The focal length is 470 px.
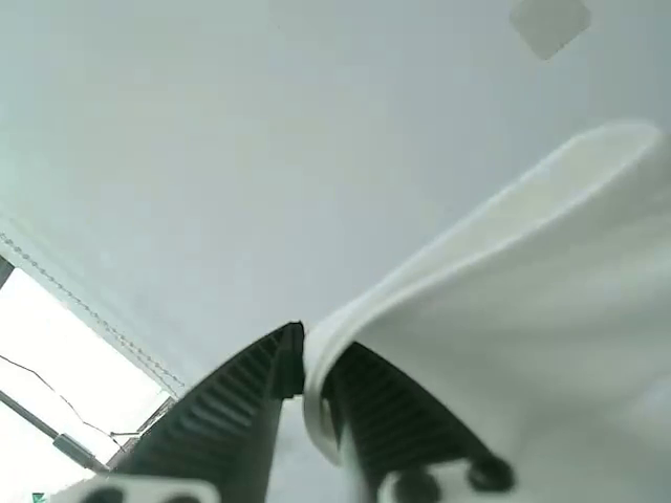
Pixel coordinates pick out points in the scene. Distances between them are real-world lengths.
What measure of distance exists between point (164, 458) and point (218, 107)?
52.4 cm

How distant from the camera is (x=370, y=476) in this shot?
3.18 inches

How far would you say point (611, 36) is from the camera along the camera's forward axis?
502 millimetres

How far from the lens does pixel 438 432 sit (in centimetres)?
8.9

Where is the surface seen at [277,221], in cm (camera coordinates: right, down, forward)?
(-7.0, -3.8, 58.3)

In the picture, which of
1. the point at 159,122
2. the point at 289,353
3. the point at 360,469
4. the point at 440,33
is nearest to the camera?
the point at 360,469

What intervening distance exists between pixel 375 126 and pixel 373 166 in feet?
0.148

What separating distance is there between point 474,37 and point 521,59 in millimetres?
58

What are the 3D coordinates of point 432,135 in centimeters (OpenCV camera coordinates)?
(11.4, -13.4, 54.4)

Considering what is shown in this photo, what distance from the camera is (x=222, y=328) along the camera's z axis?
62.9 centimetres

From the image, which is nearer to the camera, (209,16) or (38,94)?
(209,16)

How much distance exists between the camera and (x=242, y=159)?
56.9 centimetres

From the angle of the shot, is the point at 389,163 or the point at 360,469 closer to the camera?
the point at 360,469

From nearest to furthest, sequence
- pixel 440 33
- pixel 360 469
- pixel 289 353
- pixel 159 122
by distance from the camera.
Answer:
pixel 360 469 → pixel 289 353 → pixel 440 33 → pixel 159 122

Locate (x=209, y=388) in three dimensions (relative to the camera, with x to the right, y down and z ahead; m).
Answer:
(-0.026, 0.029, 0.101)

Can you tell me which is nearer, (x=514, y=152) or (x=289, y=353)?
(x=289, y=353)

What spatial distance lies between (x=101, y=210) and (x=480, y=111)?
0.476 meters

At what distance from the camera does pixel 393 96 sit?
1.752 ft

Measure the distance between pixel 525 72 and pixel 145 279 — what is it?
52.0cm

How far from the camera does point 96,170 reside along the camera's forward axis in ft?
1.933

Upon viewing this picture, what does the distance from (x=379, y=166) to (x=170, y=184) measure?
0.843 ft

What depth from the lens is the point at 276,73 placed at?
53.5 cm

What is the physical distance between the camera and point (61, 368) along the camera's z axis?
1.471 metres
